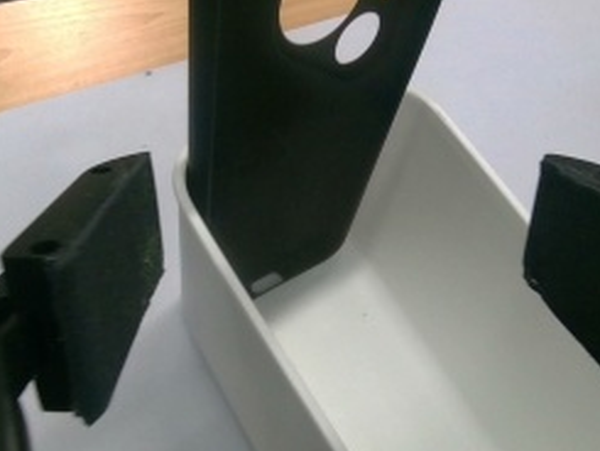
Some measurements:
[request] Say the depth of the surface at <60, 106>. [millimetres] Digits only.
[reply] 266
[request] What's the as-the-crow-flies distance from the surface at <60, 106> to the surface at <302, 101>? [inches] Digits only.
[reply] 6
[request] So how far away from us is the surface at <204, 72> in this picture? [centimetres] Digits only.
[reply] 12
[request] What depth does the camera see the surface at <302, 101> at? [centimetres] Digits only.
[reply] 15
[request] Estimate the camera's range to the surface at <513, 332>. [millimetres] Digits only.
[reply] 187
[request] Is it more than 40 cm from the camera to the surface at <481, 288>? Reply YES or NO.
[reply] NO
